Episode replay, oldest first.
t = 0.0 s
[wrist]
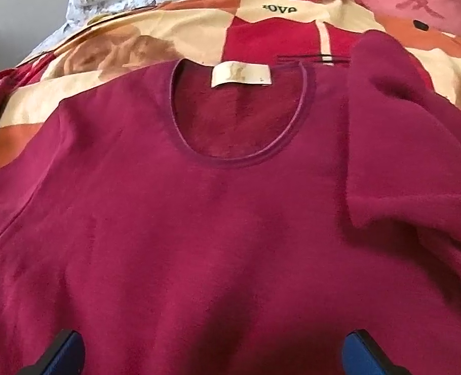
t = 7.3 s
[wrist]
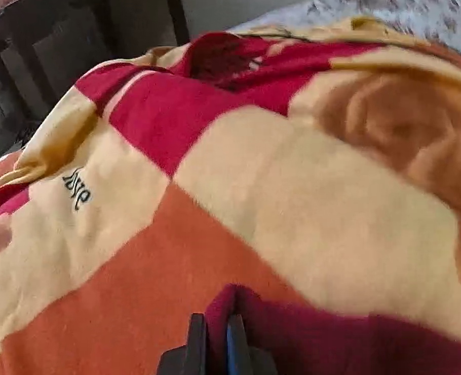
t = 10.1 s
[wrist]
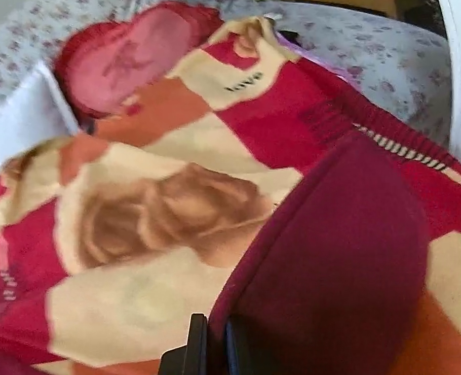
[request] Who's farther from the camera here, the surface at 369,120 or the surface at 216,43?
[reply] surface at 216,43
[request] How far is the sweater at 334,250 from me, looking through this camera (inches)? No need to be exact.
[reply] 5
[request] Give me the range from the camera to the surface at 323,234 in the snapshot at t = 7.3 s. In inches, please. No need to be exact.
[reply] 5
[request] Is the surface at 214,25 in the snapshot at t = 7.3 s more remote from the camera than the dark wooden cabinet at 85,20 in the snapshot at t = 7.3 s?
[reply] No.
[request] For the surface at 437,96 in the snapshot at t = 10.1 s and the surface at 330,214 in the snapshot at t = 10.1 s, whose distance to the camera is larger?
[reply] surface at 437,96 in the snapshot at t = 10.1 s
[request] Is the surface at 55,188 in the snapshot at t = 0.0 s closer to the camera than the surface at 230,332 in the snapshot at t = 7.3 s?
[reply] No.
